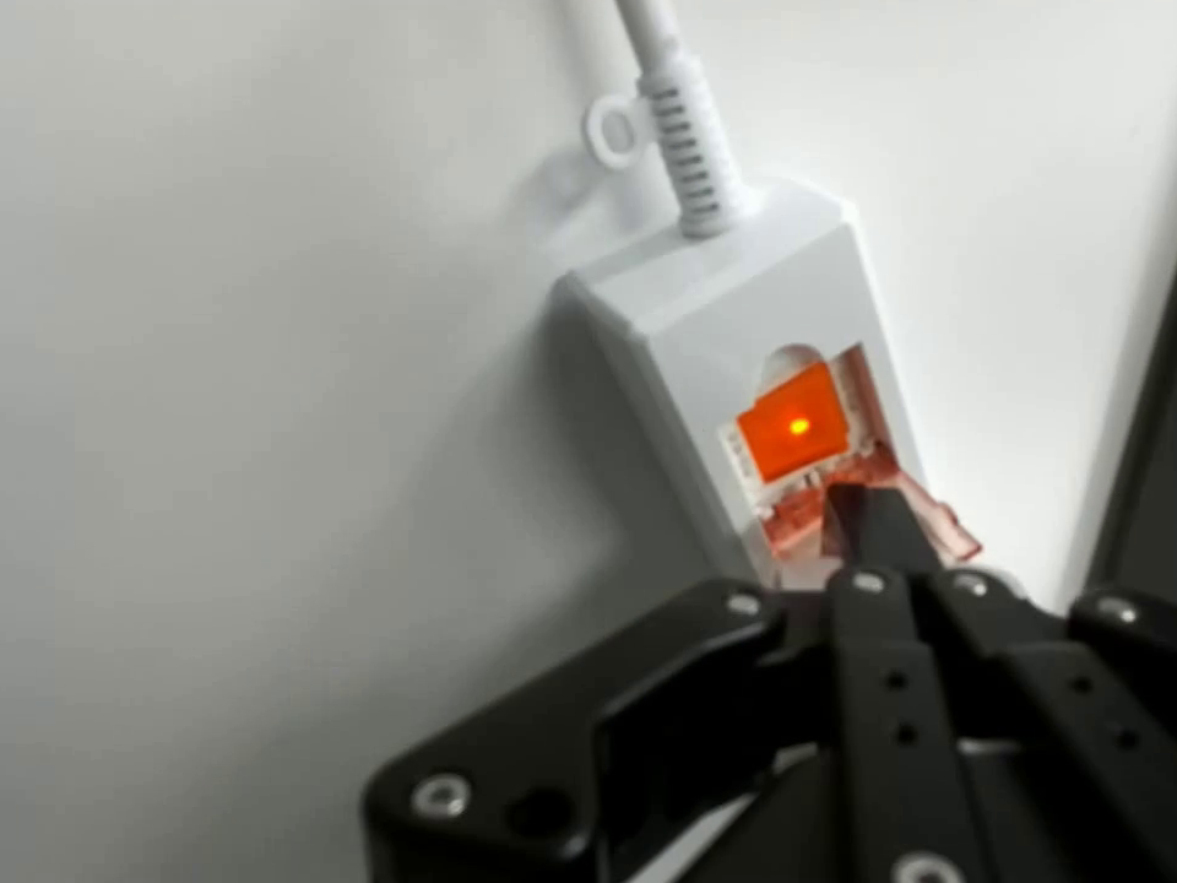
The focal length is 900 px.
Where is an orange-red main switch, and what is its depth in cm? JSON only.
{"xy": [792, 424], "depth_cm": 18.6}
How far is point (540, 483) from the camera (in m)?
0.21
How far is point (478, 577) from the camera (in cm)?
21.8
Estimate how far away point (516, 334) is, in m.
0.20
